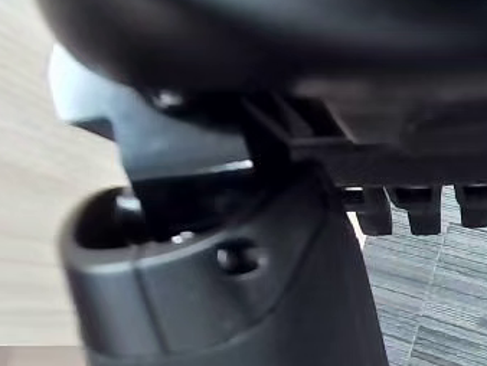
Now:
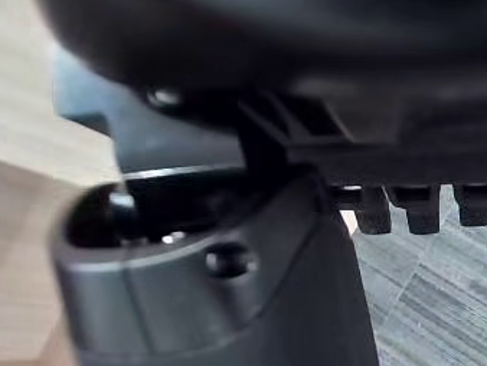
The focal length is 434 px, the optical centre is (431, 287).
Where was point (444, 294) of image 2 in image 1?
[455, 339]
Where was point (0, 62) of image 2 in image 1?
out of view
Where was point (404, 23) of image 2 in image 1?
on the gripper
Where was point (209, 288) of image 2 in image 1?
on the gripper
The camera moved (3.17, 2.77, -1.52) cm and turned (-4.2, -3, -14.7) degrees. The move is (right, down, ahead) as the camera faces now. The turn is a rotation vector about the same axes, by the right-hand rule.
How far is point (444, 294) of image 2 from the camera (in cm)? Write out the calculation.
Match in image 1: (455, 339)
Lens distortion: small
With the camera's turn undone = (455, 339) rotated by (4.2, 3, 14.7) degrees = (467, 315)
Shift in x = 467 - 444 = 23 px
Pixels from centre = 467 - 431 = 36 px
Depth = (focal length · move right - pixels from centre · move ahead) / shift = (434 · 3.17 - 36 · (-1.52)) / 23 = (1375.78 - (-54.72)) / 23 = 1430.5 / 23 = 62.2 cm
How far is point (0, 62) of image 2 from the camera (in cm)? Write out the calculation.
Match in image 1: out of view, so can't triangulate
Depth by eye ≈ 24.2 cm
